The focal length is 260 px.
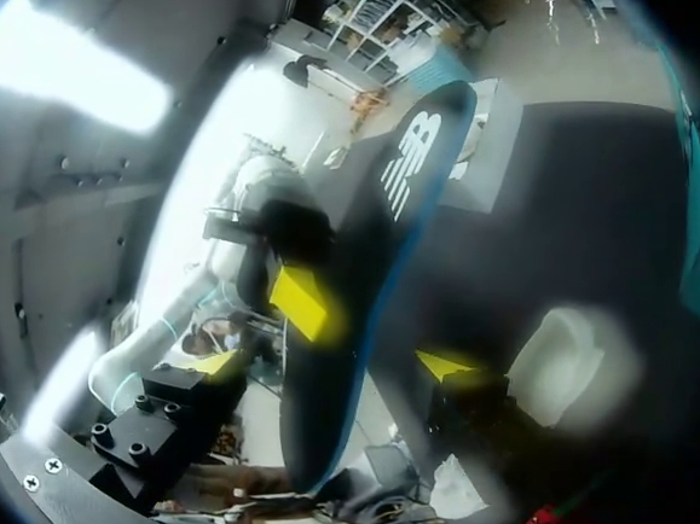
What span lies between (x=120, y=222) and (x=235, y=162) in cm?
367.4

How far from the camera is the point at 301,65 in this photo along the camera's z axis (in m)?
3.472

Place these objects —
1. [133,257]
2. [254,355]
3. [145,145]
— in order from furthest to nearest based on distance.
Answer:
[133,257], [145,145], [254,355]

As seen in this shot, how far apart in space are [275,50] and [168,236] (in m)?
3.959

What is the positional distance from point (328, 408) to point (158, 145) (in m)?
4.703

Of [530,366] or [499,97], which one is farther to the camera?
[499,97]

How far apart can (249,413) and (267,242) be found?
13.345 feet

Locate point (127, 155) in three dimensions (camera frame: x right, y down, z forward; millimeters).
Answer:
(-3183, -1577, 2391)

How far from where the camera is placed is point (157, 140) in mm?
2924

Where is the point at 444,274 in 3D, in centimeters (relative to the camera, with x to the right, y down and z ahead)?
(17.8, 2.4, 45.9)

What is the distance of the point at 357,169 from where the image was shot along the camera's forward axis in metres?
1.176

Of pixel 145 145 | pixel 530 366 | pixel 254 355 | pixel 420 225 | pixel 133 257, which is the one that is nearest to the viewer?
pixel 420 225

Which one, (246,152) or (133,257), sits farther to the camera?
(133,257)

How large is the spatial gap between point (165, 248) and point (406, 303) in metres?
4.633

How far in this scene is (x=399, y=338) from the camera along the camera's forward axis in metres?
0.486

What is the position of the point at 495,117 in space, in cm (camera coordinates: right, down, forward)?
(27.9, -26.8, 36.7)

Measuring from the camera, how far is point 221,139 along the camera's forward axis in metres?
3.564

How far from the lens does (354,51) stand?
3253 mm

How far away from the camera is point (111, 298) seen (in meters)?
3.322

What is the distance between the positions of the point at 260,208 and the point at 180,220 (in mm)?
4534

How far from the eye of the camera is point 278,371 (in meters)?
2.397

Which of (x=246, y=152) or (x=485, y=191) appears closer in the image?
(x=485, y=191)

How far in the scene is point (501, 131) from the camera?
1.239 ft
